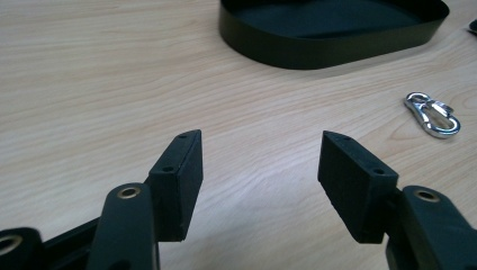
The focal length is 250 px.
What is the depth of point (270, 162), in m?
0.159
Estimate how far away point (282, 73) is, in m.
0.226
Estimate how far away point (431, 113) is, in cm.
19.7
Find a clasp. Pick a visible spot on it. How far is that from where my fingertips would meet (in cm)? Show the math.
Where the fingertips would meet: at (259, 151), depth ≈ 11.4 cm
Clasp: at (433, 114), depth ≈ 19.7 cm
Ahead = object depth - fingertip depth = 19.7 - 11.4 = 8.3 cm
Right of the fingertips ≈ 14.9 cm
Down from the fingertips ≈ -2.5 cm
Straight-line distance = √(ahead² + right² + down²) = √(8.3² + 14.9² + (-2.5)²) = 17.2 cm
